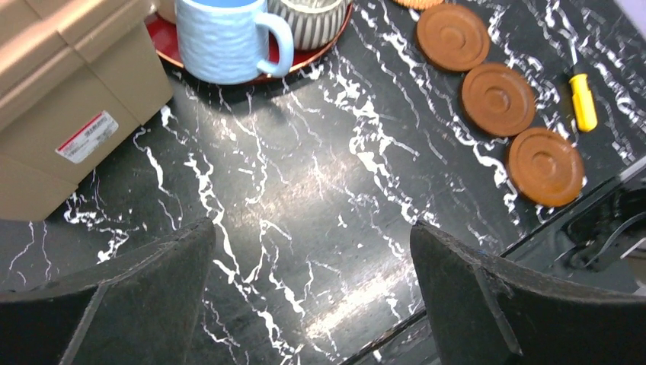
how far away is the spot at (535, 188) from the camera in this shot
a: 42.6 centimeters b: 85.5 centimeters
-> a
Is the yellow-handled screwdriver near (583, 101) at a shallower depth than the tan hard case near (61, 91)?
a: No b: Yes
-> a
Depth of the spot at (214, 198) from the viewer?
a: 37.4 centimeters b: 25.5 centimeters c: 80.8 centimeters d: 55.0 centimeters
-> a
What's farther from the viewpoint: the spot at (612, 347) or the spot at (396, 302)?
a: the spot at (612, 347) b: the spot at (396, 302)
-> b
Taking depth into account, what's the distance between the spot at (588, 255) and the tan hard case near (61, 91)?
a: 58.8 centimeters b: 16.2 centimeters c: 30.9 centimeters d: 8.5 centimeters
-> a
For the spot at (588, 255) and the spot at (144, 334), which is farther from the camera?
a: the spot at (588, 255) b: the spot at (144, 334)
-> a
